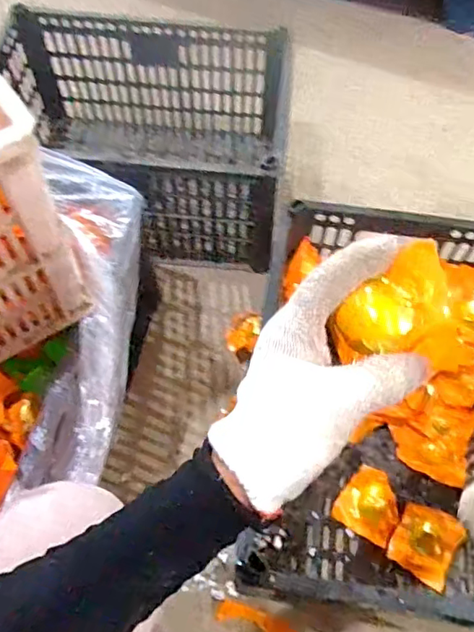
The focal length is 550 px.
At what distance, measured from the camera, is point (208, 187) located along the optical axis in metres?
0.797

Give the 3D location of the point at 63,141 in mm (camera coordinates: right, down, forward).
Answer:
(-326, -327, 1047)

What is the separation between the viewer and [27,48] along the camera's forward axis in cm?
91.2

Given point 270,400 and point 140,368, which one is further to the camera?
point 140,368

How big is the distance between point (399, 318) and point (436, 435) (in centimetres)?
48.5

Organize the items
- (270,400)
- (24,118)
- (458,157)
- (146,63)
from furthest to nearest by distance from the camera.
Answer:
(458,157) → (146,63) → (24,118) → (270,400)

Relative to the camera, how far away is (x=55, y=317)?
59.3cm

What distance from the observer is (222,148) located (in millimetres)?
1039

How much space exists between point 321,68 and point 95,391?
2.683 ft

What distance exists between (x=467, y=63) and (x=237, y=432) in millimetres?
1166

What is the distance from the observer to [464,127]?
3.585 feet

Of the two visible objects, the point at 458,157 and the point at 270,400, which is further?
the point at 458,157

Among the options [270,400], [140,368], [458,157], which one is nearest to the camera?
[270,400]

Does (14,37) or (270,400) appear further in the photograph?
(14,37)

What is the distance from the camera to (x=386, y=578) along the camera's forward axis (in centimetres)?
68.5

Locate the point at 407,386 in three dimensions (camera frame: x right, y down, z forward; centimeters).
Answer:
(9.2, 3.8, 29.4)

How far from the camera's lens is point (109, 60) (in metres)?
0.936

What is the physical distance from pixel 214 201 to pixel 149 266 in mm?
156

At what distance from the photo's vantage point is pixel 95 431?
57.8cm

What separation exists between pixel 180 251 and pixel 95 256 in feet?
0.942

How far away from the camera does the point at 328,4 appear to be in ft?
3.766

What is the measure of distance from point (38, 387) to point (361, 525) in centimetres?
43.0

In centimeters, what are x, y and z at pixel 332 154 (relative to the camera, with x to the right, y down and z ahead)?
(18.2, -30.9, 105.3)
